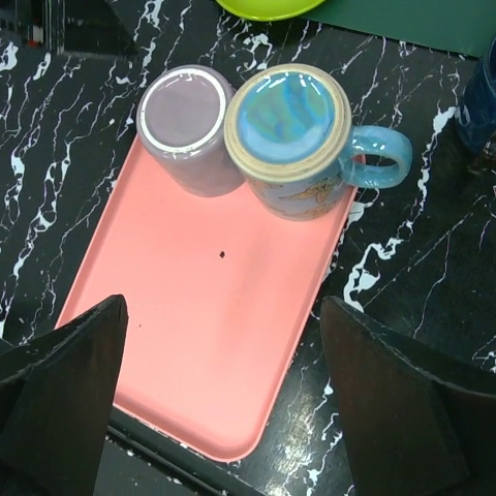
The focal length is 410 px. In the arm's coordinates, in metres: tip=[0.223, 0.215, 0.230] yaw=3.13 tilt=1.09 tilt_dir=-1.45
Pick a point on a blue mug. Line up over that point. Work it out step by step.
Blue mug: at (290, 124)
Going straight down, the gripper lands at: (290, 322)
Error right in the image ≈ 0.020 m
Error up in the image ≈ 0.120 m
Image right, in the arm's axes = (cos(yaw), sin(yaw)) = (cos(3.13), sin(3.13)) = (-1.000, 0.012)
Image up, in the arm's axes = (-sin(yaw), cos(yaw)) = (-0.012, -1.000)
Move = error right × image right + error up × image up = 0.020 × (-1.000, 0.012) + 0.120 × (-0.012, -1.000) = (-0.021, -0.120) m
Goal = tip + move = (0.223, 0.215) + (-0.021, -0.120) = (0.202, 0.095) m
Distance to move = √((-0.021)² + (-0.120)²) = 0.122 m
Lined up before the move (within 0.02 m)? 0.122 ≥ 0.02, so no
